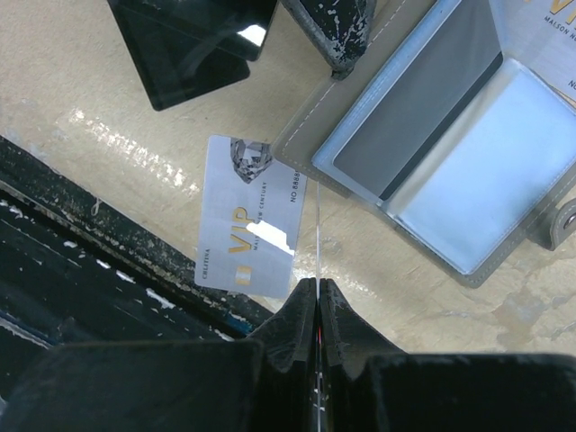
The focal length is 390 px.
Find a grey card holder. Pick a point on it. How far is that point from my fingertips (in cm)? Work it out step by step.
Where the fingertips would meet: at (319, 290), depth ~ 14.8 cm
Grey card holder: at (450, 141), depth ~ 19.8 cm
Ahead = object depth - fingertip depth = 19.8 - 14.8 = 5.0 cm
Right of the fingertips ~ 6.6 cm
Down from the fingertips ~ -6.7 cm
Distance = sqrt(ahead**2 + right**2 + down**2) = sqrt(5.0**2 + 6.6**2 + (-6.7)**2) = 10.7 cm
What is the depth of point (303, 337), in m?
0.086
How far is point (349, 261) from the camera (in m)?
0.220
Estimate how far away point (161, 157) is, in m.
0.207
